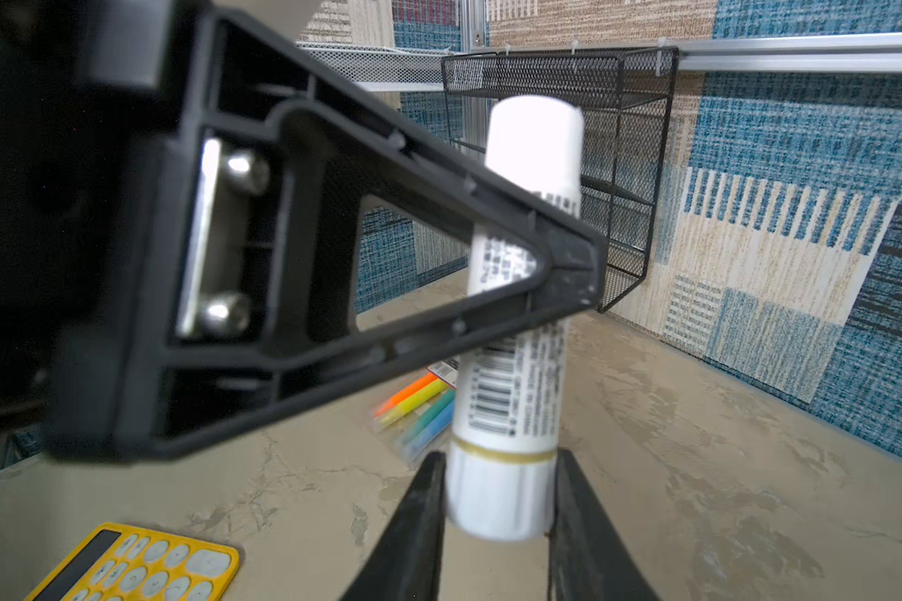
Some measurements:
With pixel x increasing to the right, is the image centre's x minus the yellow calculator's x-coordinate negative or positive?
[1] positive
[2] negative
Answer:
[1]
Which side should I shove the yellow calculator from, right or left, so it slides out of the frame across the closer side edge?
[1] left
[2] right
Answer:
[2]
